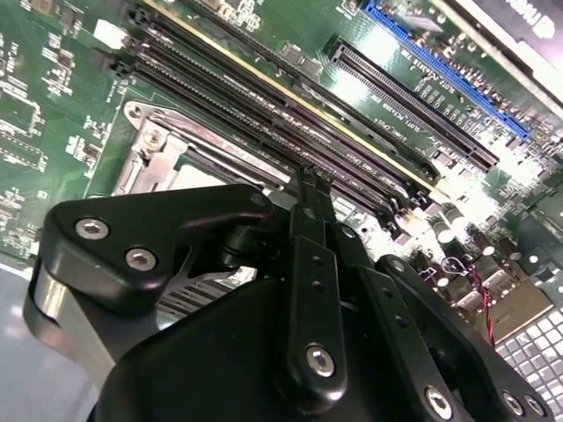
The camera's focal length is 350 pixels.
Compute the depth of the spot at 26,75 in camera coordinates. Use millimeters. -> 145 mm or so.
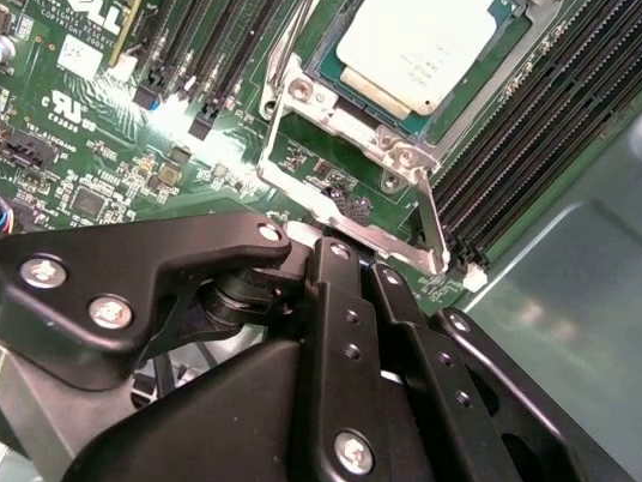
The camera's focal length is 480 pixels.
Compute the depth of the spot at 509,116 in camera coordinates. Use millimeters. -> 180 mm or so.
